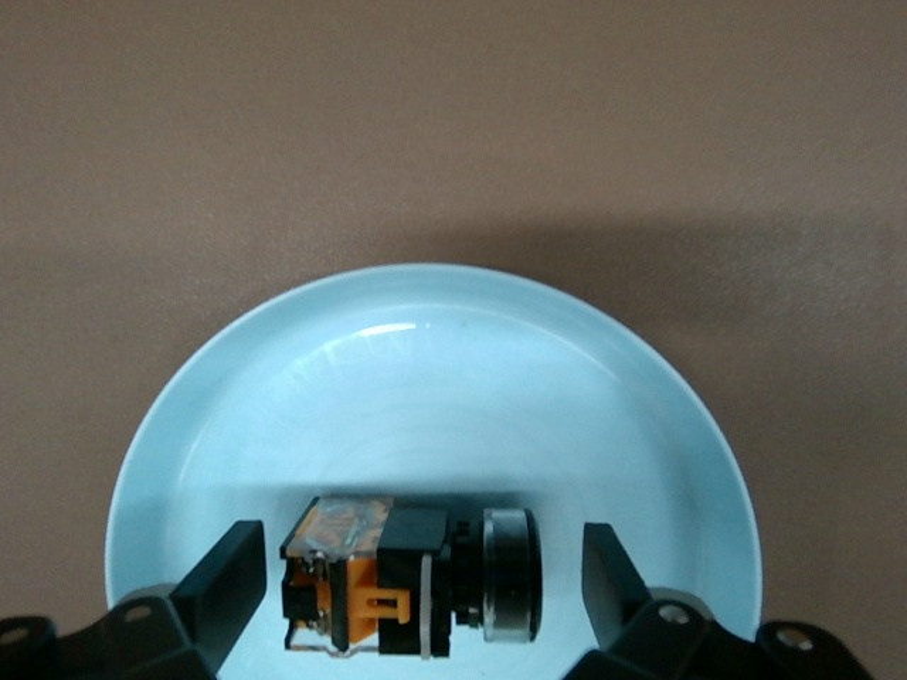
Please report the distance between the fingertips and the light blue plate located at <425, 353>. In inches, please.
2.4 inches.

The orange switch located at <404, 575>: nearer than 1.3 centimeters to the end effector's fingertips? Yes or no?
No.

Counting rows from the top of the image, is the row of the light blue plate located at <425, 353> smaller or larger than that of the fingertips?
Smaller.

